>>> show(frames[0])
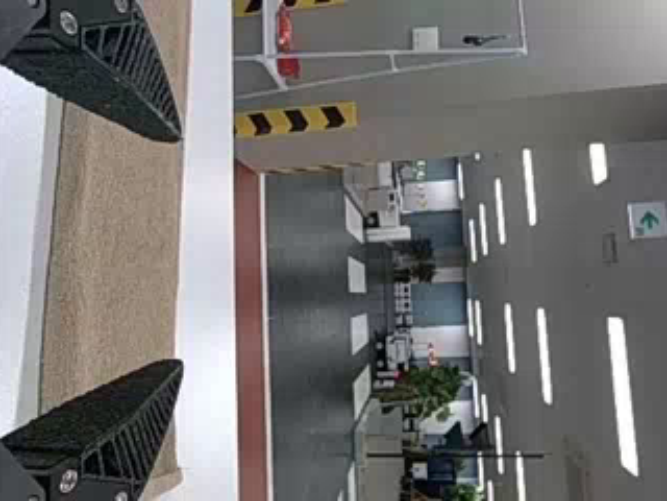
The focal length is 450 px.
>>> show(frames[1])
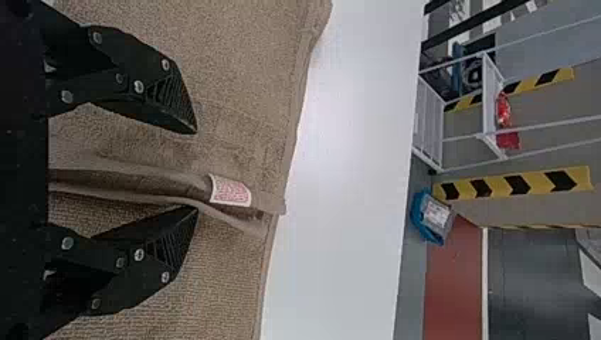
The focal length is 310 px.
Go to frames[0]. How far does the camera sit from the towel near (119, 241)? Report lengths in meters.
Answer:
About 0.40m.
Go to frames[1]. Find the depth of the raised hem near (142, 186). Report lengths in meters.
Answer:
It's roughly 0.18m from the lens.
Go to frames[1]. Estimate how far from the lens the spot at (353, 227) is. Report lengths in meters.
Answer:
Estimated at 0.32m.
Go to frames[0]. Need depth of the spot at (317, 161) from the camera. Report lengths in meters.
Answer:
Looks like 2.86m.
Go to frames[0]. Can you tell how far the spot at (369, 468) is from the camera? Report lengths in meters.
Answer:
Its depth is about 6.62m.
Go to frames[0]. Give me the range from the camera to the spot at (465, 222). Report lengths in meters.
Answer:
Somewhere near 10.10m.
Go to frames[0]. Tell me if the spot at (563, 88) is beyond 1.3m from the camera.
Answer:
yes
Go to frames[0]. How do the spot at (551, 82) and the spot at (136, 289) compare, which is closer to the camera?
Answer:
The spot at (136, 289).
